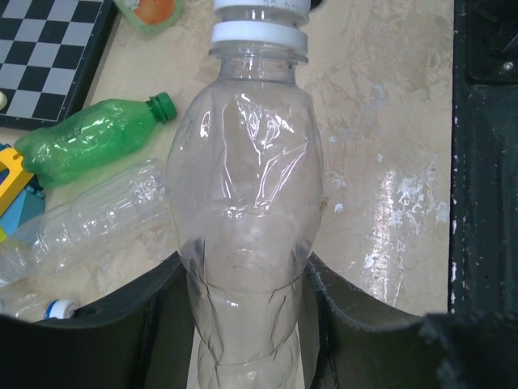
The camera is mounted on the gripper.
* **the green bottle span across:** 2 inches
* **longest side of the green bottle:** 6 inches
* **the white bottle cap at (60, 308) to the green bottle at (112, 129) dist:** 7 inches
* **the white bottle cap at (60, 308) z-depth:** 12 inches
